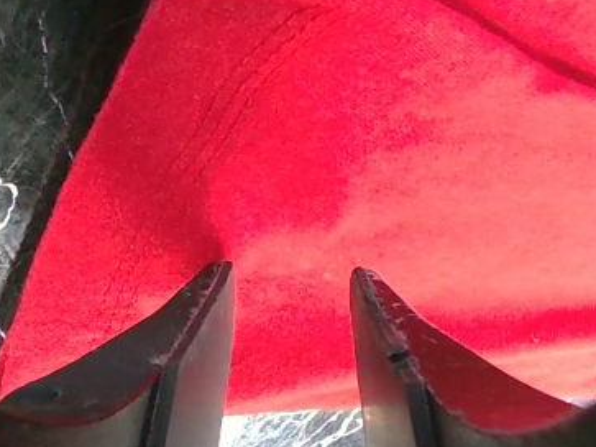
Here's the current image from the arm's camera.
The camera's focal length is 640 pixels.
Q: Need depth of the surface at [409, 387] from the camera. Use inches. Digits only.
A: 3.2
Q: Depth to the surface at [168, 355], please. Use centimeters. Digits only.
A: 9.2
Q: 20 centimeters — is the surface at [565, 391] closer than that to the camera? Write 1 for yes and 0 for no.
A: 0
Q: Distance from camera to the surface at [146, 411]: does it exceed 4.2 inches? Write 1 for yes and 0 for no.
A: 0
